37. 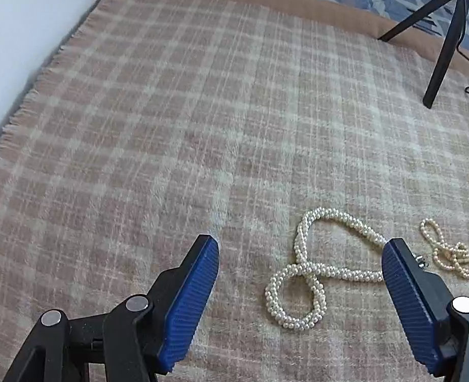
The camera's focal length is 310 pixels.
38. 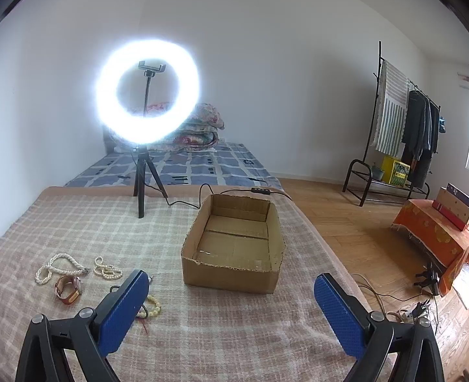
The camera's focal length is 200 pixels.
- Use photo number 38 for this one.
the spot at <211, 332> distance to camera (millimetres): 238
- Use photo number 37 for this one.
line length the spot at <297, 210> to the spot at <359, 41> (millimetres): 289
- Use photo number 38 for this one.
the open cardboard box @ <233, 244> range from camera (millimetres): 434
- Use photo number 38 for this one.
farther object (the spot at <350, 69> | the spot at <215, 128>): spot at <350, 69>
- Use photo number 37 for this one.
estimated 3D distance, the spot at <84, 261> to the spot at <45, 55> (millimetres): 258
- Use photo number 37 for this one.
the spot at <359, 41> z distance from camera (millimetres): 381
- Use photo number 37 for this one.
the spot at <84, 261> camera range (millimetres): 213
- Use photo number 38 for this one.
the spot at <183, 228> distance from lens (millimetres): 476
